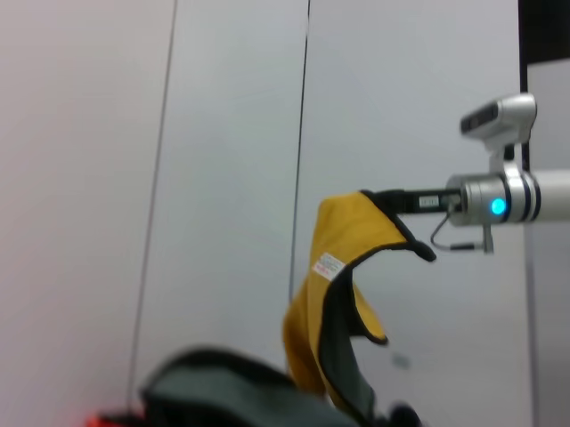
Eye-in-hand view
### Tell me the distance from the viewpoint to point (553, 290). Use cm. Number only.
135.3

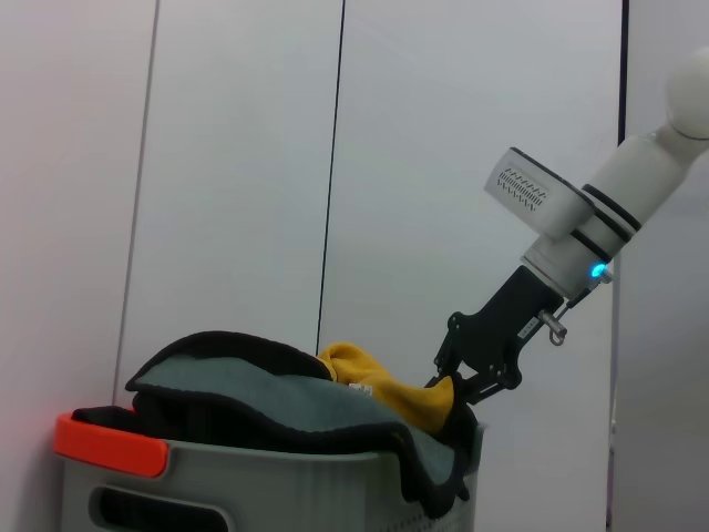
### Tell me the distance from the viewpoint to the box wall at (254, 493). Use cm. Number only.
40.0

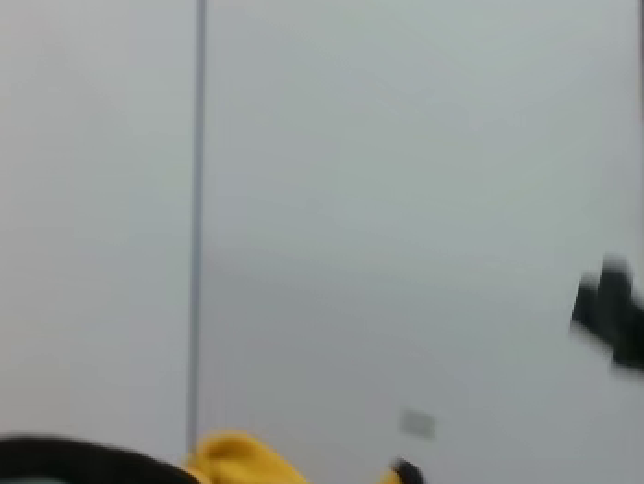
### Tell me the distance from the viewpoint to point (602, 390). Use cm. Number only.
92.4

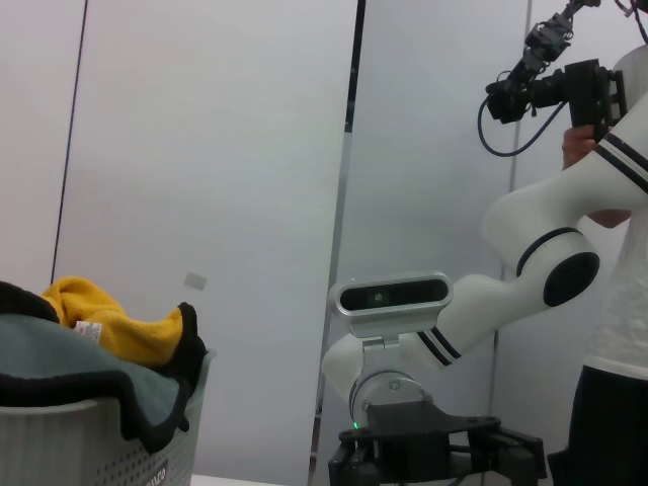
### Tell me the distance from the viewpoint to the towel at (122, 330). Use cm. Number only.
53.5

